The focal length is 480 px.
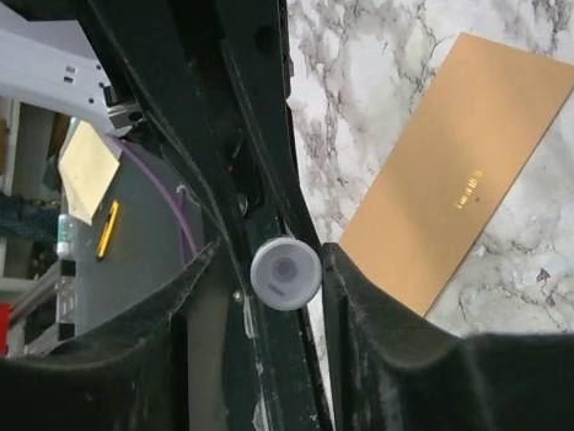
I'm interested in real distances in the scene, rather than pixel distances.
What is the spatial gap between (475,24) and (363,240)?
206 mm

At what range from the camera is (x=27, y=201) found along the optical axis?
83.64 inches

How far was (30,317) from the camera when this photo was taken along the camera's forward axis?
3.289 ft

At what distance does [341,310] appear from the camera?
9.2 centimetres

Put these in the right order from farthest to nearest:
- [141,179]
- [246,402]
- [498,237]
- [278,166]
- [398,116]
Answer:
[141,179]
[246,402]
[398,116]
[498,237]
[278,166]

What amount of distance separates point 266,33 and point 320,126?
14.20 inches

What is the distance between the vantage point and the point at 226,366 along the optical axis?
1.738ft

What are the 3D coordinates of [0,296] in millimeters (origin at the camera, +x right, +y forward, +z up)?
(-1262, 2145, -353)

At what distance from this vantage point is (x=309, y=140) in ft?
1.668

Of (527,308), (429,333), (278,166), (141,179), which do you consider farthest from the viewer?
(141,179)

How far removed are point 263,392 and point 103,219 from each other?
1.594 ft

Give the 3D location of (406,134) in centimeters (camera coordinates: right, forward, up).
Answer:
(10.5, 41.9, 7.1)

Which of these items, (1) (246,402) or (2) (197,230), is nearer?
(1) (246,402)

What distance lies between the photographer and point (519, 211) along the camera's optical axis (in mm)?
338

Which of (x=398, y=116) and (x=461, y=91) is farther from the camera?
(x=398, y=116)

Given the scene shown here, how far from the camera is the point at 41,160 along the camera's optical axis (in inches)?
106.33

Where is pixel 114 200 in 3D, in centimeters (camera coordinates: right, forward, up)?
(-29.1, 81.8, 2.7)

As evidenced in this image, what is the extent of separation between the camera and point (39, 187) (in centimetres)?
270.3

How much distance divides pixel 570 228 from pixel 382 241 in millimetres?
147

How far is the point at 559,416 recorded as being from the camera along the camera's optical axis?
3.1 centimetres

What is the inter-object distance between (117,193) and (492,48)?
0.642 meters

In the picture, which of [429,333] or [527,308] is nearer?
[429,333]

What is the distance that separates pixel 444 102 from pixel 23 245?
258.0cm
